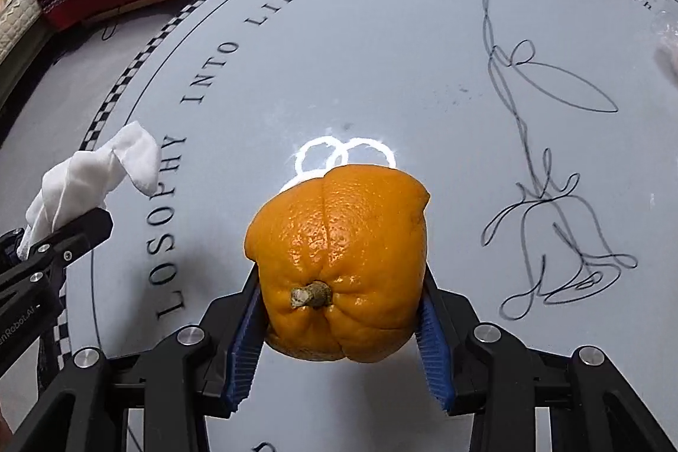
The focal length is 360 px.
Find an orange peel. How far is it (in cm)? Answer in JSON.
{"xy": [341, 257], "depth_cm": 9.1}
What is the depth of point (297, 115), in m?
0.260
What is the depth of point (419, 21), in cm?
29.0
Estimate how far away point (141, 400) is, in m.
0.061
